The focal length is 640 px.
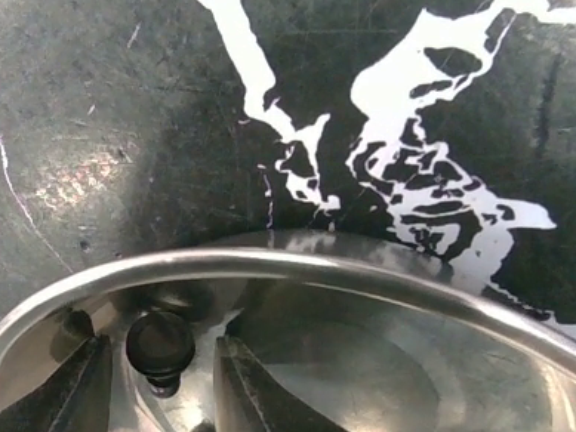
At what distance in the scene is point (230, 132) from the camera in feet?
0.392

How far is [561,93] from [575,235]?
0.026m

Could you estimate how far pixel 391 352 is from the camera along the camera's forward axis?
5.48 inches

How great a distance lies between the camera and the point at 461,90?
109mm

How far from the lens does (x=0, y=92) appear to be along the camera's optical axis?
0.123 metres

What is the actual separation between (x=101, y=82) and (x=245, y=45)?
0.094 feet

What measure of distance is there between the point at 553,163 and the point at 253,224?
0.052m

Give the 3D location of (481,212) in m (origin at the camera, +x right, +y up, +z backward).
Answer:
(0.033, 0.000, -0.120)

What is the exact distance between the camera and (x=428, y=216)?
122 mm

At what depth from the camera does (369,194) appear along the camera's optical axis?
0.121 meters

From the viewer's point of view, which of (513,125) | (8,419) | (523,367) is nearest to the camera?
(8,419)

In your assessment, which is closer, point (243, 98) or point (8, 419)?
point (8, 419)

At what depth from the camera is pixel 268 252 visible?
0.281 feet

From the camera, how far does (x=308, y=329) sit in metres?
0.140

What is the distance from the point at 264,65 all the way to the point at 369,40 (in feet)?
0.057

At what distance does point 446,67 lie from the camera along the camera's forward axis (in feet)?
0.353

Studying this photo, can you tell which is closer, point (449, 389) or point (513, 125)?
point (513, 125)

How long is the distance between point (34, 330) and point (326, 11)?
7.3 cm

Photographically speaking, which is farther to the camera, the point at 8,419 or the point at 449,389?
the point at 449,389

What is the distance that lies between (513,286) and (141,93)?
7.7cm

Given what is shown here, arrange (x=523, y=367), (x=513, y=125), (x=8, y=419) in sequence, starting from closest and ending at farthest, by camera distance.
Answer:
(x=8, y=419)
(x=513, y=125)
(x=523, y=367)

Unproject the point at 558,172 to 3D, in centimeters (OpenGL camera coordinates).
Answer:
(4.3, 0.7, -11.3)

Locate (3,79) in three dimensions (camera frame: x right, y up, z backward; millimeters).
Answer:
(-56, 27, -121)
